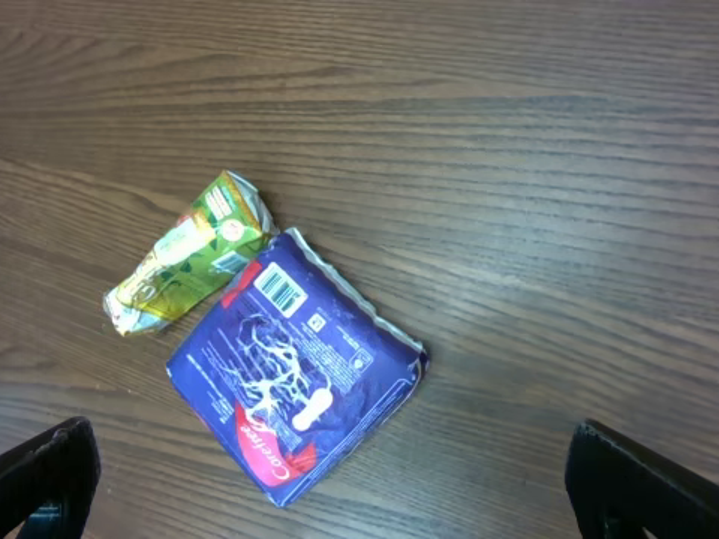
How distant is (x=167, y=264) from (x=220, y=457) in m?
0.15

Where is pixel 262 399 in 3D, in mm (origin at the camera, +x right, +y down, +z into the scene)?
(-58, 78, 289)

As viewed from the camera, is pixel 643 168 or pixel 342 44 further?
pixel 342 44

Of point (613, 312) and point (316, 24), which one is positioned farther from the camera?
point (316, 24)

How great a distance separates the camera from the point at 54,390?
1.327 ft

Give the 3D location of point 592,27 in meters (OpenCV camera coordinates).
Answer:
(0.146, -0.152, 0.312)

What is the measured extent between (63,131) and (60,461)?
0.43 metres

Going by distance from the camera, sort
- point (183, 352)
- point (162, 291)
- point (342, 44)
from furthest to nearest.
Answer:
point (342, 44) → point (162, 291) → point (183, 352)

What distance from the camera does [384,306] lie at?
33.5cm

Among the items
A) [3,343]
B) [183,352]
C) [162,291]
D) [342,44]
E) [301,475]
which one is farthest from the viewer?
[3,343]

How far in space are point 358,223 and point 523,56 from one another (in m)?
0.15

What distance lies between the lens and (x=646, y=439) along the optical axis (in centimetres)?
29.1

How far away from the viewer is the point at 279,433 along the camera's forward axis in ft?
0.94

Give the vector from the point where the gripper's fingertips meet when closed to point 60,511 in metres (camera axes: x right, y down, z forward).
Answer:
(-0.045, 0.007, -0.015)

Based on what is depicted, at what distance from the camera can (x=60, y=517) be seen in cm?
8.0

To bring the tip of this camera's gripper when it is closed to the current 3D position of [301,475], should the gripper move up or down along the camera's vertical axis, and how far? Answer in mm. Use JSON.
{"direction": "down", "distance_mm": 87}

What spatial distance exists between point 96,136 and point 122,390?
21.9 cm

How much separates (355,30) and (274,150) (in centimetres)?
10.5

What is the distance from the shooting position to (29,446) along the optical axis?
7.5 cm

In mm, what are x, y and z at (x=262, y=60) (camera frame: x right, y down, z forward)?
(-75, -162, 371)

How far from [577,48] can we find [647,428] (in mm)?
235

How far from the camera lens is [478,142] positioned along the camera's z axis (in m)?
0.33

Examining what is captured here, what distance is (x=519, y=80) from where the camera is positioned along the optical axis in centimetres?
32.1

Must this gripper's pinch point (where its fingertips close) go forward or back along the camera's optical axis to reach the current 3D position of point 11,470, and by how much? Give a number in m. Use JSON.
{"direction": "back", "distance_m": 0.027}

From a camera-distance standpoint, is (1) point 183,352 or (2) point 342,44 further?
(2) point 342,44

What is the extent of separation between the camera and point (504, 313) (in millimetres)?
315

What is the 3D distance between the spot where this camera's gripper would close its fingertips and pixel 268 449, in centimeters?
21.4
